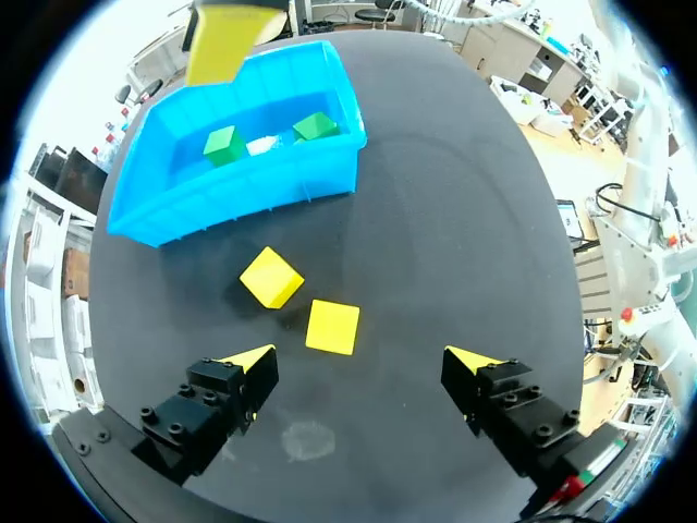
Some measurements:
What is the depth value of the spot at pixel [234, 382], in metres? 0.062 metres
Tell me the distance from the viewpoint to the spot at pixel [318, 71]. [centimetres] 17.7 centimetres
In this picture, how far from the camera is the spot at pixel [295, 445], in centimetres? 14.5 centimetres
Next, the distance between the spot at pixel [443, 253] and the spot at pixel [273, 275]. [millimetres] 134 millimetres
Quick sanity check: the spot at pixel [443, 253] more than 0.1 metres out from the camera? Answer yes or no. yes
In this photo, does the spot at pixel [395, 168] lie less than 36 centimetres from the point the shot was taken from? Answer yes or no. yes
